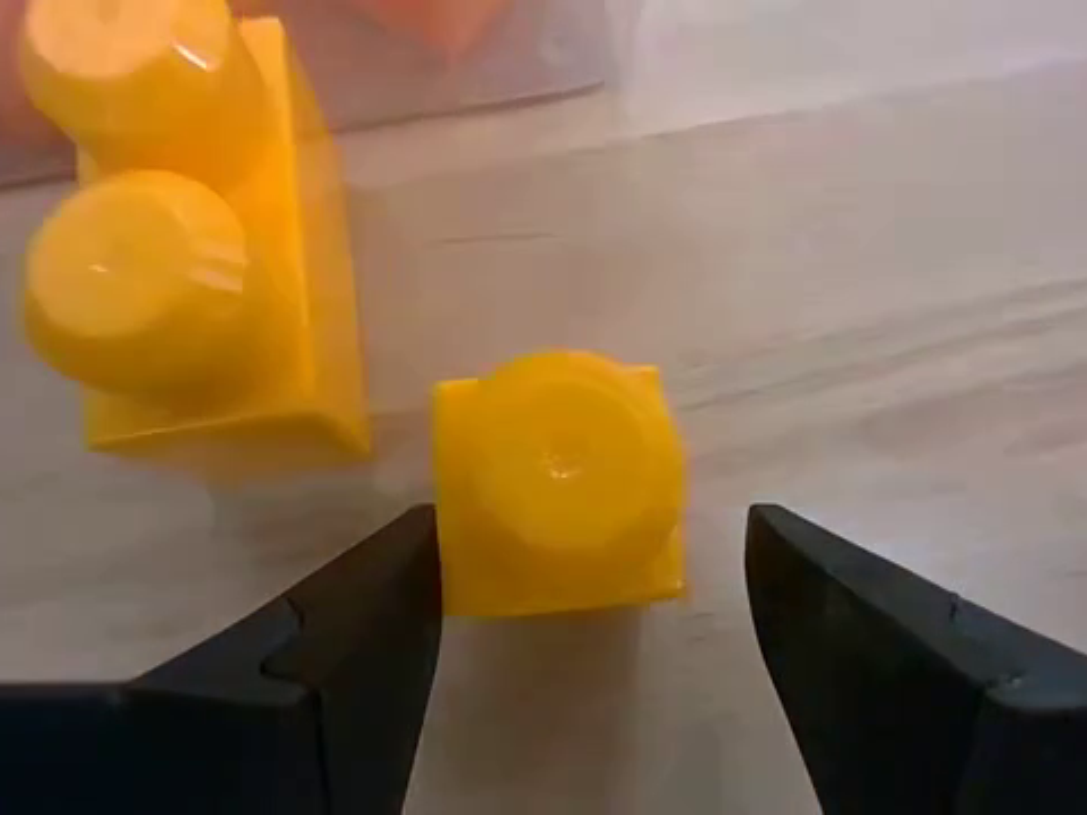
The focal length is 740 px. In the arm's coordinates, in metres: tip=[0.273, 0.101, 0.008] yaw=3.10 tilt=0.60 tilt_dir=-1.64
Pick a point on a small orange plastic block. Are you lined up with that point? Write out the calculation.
Small orange plastic block: at (555, 438)
Going straight down, the gripper lands at: (604, 541)
Error right in the image ≈ -0.008 m
Error up in the image ≈ 0.010 m
Image right, in the arm's axes = (cos(yaw), sin(yaw)) = (cos(3.10), sin(3.10)) = (-0.999, 0.042)
Image up, in the arm's axes = (-sin(yaw), cos(yaw)) = (-0.042, -0.999)
Move = error right × image right + error up × image up = -0.008 × (-0.999, 0.042) + 0.010 × (-0.042, -0.999) = (0.008, -0.010) m
Target = tip + move = (0.273, 0.101) + (0.008, -0.010) = (0.281, 0.091) m
Distance to move = √(0.008² + (-0.010)²) = 0.013 m
Lined up (within 0.02 m)? 0.013 < 0.02, so yes
